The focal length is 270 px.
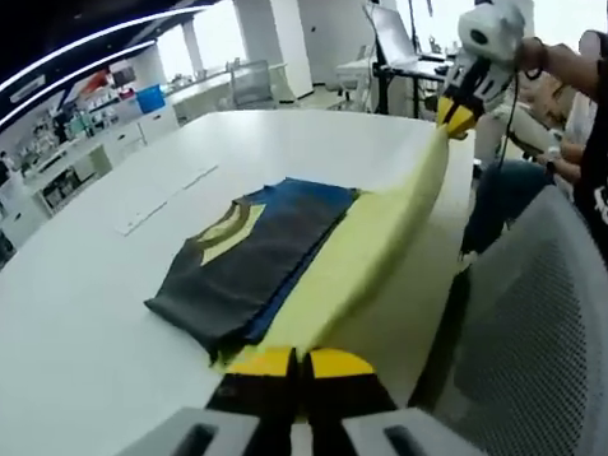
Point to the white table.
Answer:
[69, 317]

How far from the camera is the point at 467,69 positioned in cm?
25.2

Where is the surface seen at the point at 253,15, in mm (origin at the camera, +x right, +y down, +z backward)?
(-761, -3312, -3182)

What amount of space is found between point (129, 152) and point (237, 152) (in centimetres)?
194.2

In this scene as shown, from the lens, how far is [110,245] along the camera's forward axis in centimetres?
47.4

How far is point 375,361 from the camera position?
0.236 m

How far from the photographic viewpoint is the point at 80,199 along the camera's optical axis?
74.8 centimetres

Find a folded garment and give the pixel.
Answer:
[254,254]

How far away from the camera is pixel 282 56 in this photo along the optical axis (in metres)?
3.491

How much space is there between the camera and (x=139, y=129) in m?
1.995

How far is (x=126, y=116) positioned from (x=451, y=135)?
3.013m

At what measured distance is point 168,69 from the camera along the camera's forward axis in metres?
4.907

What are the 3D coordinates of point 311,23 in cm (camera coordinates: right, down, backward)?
(16.2, -364.3, -378.9)

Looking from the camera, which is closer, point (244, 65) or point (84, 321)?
point (84, 321)

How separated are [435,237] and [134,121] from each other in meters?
2.539

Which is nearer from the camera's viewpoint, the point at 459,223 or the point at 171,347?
the point at 171,347

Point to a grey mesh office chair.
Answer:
(541, 342)

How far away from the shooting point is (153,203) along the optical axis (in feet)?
1.871

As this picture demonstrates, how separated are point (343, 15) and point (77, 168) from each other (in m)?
5.184

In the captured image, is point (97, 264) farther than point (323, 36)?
No

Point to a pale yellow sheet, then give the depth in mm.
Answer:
(369,247), 176 mm
